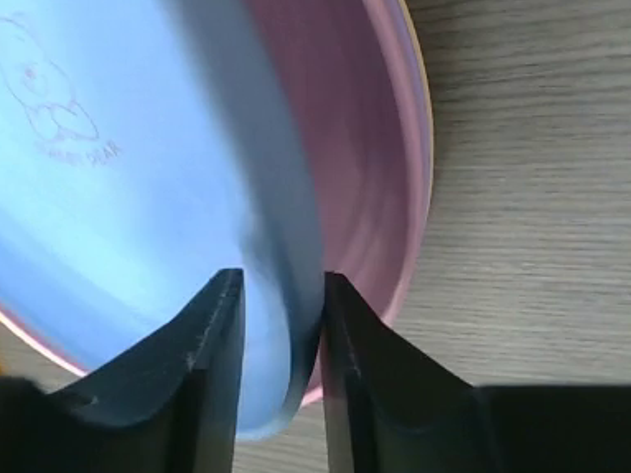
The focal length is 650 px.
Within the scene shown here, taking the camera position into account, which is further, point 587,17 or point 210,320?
point 587,17

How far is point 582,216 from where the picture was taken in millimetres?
179

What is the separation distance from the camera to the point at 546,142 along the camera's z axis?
0.569 feet

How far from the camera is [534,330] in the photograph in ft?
0.654

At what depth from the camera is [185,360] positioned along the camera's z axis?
0.091 m

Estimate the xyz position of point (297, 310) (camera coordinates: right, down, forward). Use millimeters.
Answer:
(-4, 14, 123)

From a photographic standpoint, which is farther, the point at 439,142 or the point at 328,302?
the point at 439,142

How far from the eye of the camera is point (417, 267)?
0.204 m

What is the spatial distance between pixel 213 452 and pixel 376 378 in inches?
1.27

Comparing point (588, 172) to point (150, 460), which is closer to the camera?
point (150, 460)

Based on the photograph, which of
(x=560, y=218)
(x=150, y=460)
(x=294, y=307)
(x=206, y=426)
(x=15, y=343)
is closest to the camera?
(x=150, y=460)

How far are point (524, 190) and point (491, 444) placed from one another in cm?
15.4

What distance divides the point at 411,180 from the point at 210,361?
77 mm

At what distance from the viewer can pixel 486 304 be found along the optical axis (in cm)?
20.1

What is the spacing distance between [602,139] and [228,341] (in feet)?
0.372

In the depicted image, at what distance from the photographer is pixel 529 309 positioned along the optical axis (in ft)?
0.646

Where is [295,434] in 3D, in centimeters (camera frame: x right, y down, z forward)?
(-0.8, 7.7, 25.4)

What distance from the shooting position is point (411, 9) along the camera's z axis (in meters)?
0.170

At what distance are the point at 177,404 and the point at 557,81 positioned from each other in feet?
0.442

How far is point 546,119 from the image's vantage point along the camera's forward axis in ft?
0.561

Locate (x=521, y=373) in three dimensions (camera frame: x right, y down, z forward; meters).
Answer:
(0.065, 0.043, 0.208)

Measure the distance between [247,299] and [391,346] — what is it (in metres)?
0.047

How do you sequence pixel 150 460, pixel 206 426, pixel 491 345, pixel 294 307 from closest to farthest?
pixel 150 460
pixel 206 426
pixel 294 307
pixel 491 345
